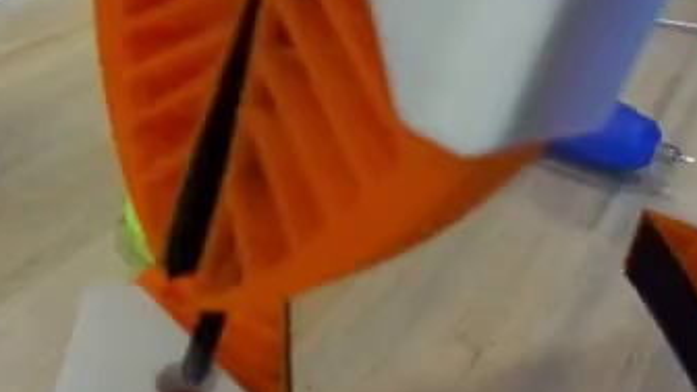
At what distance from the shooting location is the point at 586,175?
1.707ft

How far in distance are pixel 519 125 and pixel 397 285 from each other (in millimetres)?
325

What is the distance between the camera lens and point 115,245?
417 millimetres

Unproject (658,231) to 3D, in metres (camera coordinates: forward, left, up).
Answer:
(0.159, -0.063, -0.007)

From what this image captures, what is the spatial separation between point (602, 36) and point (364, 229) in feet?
0.141

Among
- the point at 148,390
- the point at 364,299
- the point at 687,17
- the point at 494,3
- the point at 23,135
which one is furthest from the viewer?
the point at 687,17

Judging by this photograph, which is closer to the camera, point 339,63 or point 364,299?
point 339,63

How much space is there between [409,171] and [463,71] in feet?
0.066

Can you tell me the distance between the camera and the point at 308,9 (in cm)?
11.8

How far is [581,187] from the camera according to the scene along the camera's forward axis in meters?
0.509

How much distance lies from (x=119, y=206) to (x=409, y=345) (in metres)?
0.193

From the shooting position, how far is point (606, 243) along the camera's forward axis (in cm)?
46.3

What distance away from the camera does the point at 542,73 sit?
93 millimetres

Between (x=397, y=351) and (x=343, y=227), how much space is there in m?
0.270

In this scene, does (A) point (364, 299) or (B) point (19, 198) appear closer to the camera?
(A) point (364, 299)

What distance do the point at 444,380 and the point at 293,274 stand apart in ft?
0.844

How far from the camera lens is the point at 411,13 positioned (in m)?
0.084

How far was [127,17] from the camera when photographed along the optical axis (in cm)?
14.1

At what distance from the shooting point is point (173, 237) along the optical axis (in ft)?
0.459

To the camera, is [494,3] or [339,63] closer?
[494,3]

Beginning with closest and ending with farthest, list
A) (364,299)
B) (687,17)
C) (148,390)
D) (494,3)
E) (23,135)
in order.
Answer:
(494,3), (148,390), (364,299), (23,135), (687,17)

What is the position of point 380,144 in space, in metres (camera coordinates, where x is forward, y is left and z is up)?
(0.112, -0.005, 0.008)

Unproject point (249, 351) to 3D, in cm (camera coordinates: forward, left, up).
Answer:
(13.2, 1.7, -2.7)
